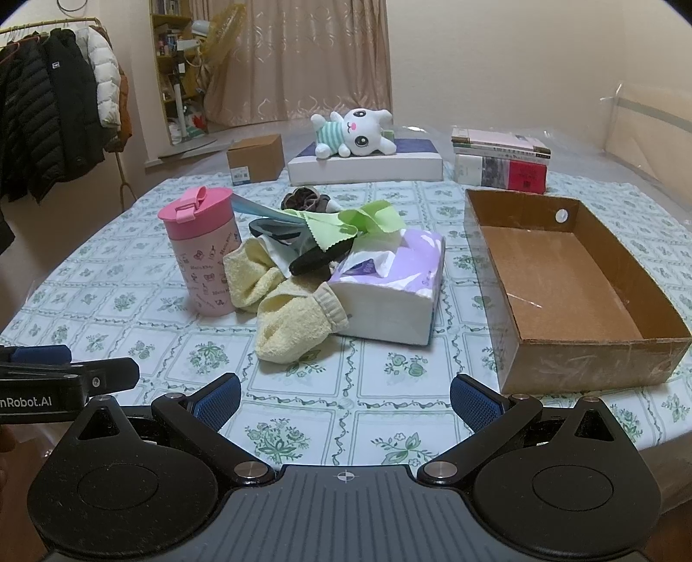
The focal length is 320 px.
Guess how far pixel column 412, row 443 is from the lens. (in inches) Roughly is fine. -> Somewhere near 9 inches.
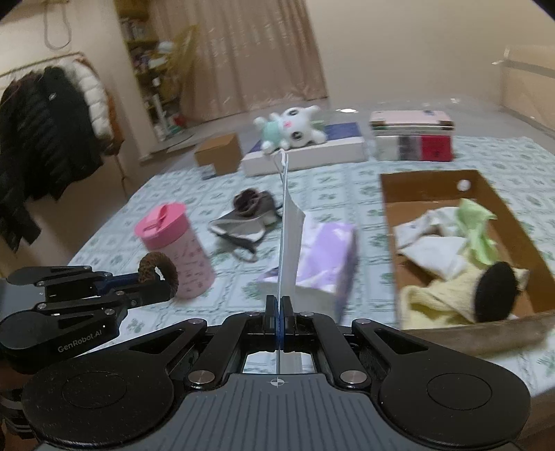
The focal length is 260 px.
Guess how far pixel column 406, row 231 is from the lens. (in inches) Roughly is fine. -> Somewhere near 15 inches.
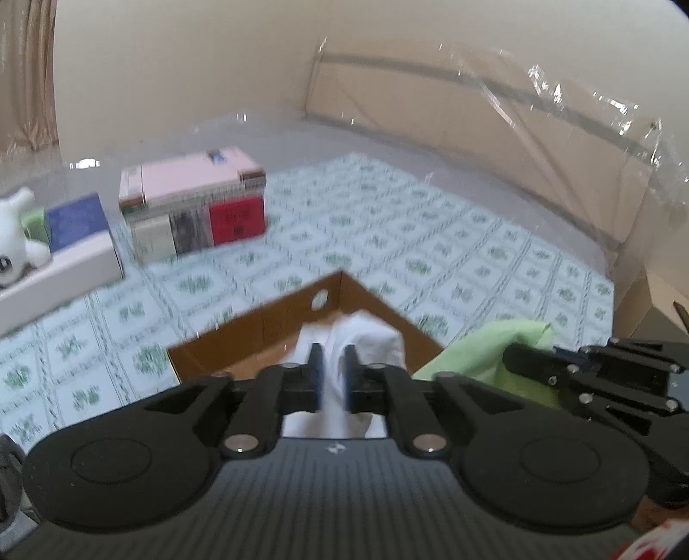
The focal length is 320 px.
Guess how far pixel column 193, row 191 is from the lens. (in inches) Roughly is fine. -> Somewhere near 17 inches.
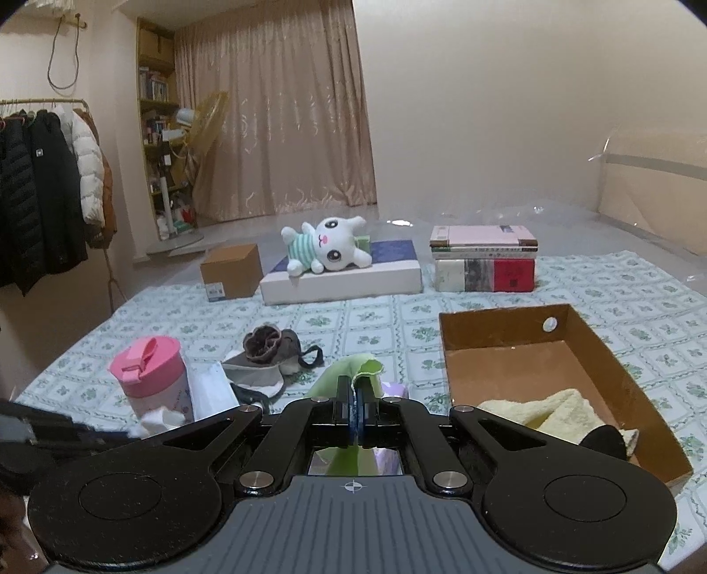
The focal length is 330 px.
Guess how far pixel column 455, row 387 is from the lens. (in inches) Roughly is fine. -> Somewhere near 16 inches.
